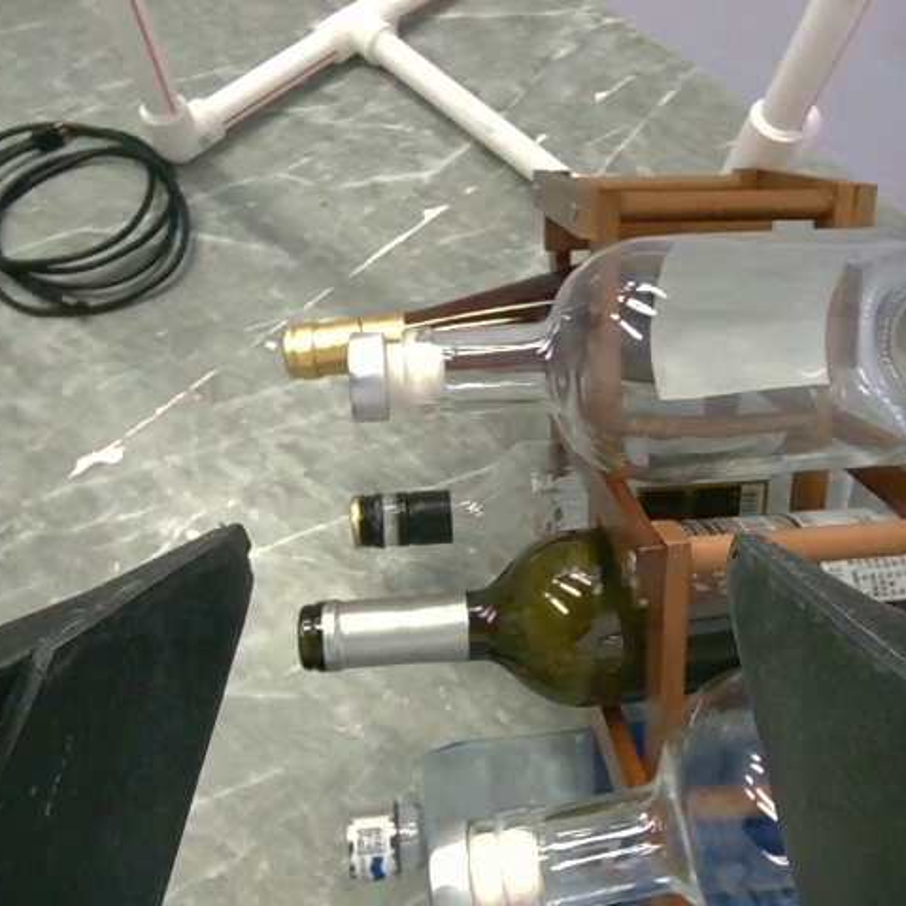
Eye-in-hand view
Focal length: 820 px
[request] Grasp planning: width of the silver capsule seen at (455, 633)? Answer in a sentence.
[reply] Side to side, the width of the silver capsule seen at (455, 633) is about 26mm.
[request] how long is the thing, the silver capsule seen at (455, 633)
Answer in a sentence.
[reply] The estimated length of the silver capsule seen at (455, 633) is 67mm.
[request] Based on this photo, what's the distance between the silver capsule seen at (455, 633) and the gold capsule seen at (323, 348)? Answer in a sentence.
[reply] Taking depth into account, the silver capsule seen at (455, 633) and the gold capsule seen at (323, 348) are 166mm apart.
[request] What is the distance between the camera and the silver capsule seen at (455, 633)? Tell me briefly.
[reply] The silver capsule seen at (455, 633) sits 330mm from the camera.
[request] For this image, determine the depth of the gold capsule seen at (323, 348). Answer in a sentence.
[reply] From where the picture was taken, the gold capsule seen at (323, 348) is about 412mm away.
